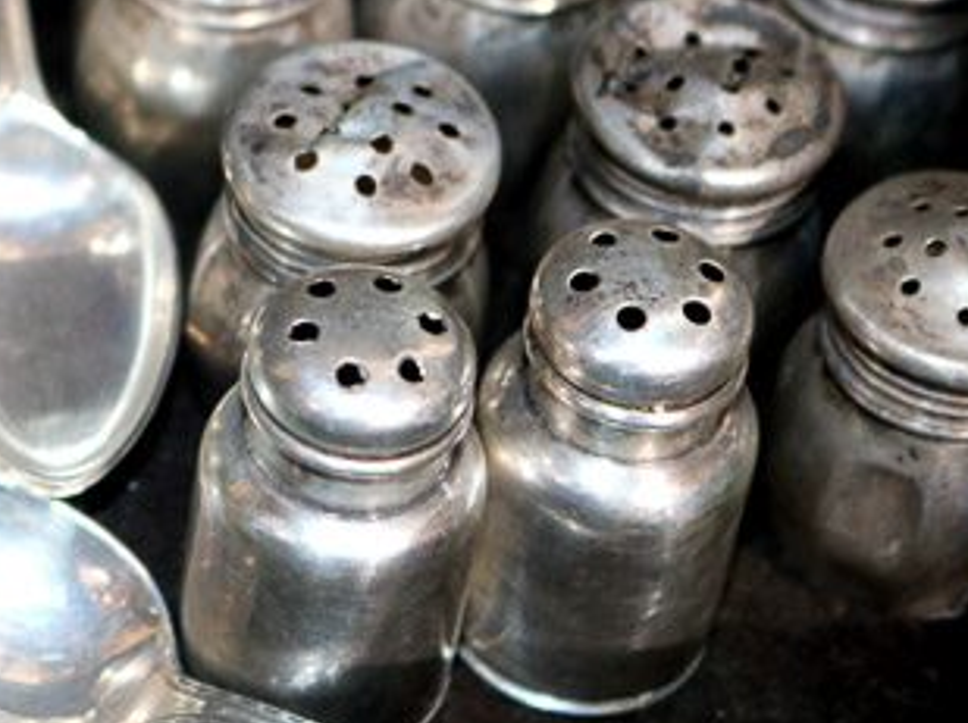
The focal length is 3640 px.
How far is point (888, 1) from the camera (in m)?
0.38
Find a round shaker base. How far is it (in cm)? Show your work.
Location: (568, 702)
Opposite edges: (471, 668), (681, 687)
Span in pixels = √((681 - 471)² + (687 - 668)²) = 211 px
Real span ≈ 2.1 cm
Depth = focal length · real span / span in pixels = 3640 · 2.1 / 211 = 36.2 cm
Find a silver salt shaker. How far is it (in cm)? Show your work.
Location: (615, 474)
Opposite edges: (571, 712), (659, 223)
Span in pixels = √((659 - 571)² + (712 - 223)²) = 497 px
Real span ≈ 4.6 cm
Depth = focal length · real span / span in pixels = 3640 · 4.6 / 497 = 33.7 cm
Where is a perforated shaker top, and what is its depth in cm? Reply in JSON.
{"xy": [963, 283], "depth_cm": 34.5}
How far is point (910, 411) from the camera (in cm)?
34.9
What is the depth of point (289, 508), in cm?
33.4
